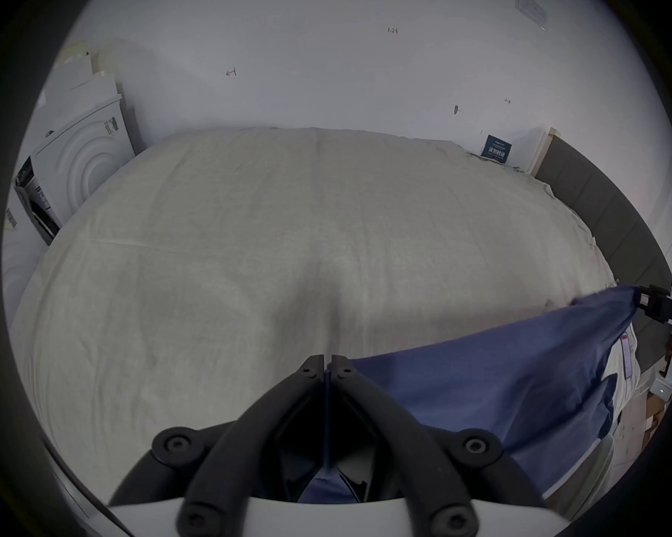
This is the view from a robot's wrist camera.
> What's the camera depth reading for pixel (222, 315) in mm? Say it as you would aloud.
Two hundred thirty-three millimetres.
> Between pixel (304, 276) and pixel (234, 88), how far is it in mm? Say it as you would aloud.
Nine hundred thirty-four millimetres.
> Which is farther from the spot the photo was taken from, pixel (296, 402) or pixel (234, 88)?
Pixel (234, 88).
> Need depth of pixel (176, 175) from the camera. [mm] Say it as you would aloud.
Four hundred thirty-three millimetres.
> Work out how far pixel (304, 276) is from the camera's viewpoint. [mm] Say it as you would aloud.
Two hundred seventy-seven millimetres.
